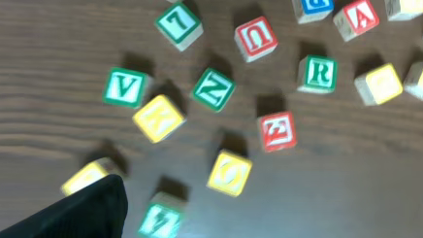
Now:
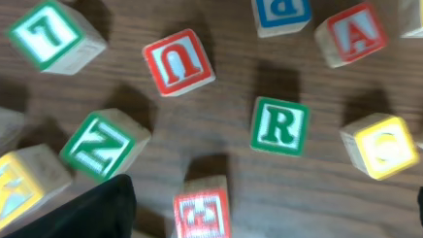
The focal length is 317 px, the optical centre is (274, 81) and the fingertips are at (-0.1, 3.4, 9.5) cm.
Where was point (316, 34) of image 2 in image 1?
[334, 19]
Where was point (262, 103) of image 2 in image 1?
[310, 58]
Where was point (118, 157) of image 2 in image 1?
[225, 95]
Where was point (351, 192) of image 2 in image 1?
[363, 121]
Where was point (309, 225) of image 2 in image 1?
[339, 143]
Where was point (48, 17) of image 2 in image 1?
[177, 12]
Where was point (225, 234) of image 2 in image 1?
[292, 140]
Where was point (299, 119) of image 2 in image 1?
[331, 69]
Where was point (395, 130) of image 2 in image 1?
[389, 74]
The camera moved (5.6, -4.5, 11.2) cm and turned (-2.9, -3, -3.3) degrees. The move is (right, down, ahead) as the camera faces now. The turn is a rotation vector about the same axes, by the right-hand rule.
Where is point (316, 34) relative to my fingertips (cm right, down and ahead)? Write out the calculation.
Match in image 1: (334, 19)
Lens distortion: small
Without the rotation = (334, 19) rotated by (2.9, 3, 3.3) degrees = (356, 5)
Parallax in x = 356 − 316 = 40 px
Pixels from centre = 356 − 274 = 82 px
Depth = (focal length × move right − pixels from centre × move ahead) ÷ parallax = (317 × 5.6 − 82 × 11.2) ÷ 40 = (1775.2 − 918.4) ÷ 40 = 856.8 ÷ 40 = 21.4 cm
Right of the camera = (x − centre x) × depth ÷ focal length = (316 − 274) × 21.4 ÷ 317 = 2.8 cm
Down from the camera = (y − centre y) × depth ÷ focal length = (34 − 81) × 21.4 ÷ 317 = -3.2 cm
From the fingertips = (right, down, depth) − fingertips = (2.8, -3.2, 21.4) − (-0.1, 3.4, 9.5) = (2.9, -6.6, 11.9) cm
Between the fingers? no
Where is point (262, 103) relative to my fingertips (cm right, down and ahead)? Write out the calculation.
Match in image 1: (310, 58)
Lens distortion: small
Without the rotation = (310, 58) rotated by (2.9, 3, 3.3) degrees = (329, 44)
Parallax in x = 329 − 262 = 67 px
Pixels from centre = 329 − 274 = 55 px
Depth = (focal length × move right − pixels from centre × move ahead) ÷ parallax = (317 × 5.6 − 55 × 11.2) ÷ 67 = (1775.2 − 616) ÷ 67 = 1159.2 ÷ 67 = 17.3 cm
Right of the camera = (x − centre x) × depth ÷ focal length = (262 − 274) × 17.3 ÷ 317 = -0.7 cm
Down from the camera = (y − centre y) × depth ÷ focal length = (103 − 81) × 17.3 ÷ 317 = 1.2 cm
From the fingertips = (right, down, depth) − fingertips = (-0.7, 1.2, 17.3) − (-0.1, 3.4, 9.5) = (-0.6, -2.2, 7.8) cm
Between the fingers? no
